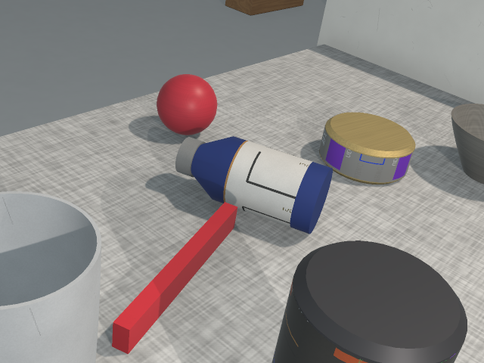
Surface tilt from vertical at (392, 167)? About 0°
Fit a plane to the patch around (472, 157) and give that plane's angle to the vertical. About 29°
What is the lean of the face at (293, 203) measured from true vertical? About 13°
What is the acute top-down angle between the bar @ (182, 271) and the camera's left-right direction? About 66°
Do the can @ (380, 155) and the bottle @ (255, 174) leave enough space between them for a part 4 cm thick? Yes
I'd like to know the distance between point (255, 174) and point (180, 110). About 13 cm
